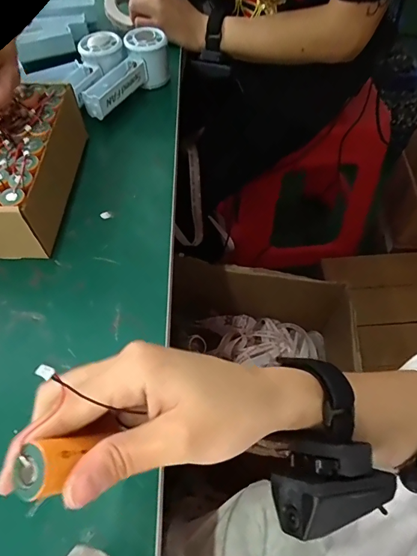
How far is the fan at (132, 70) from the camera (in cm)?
52.4
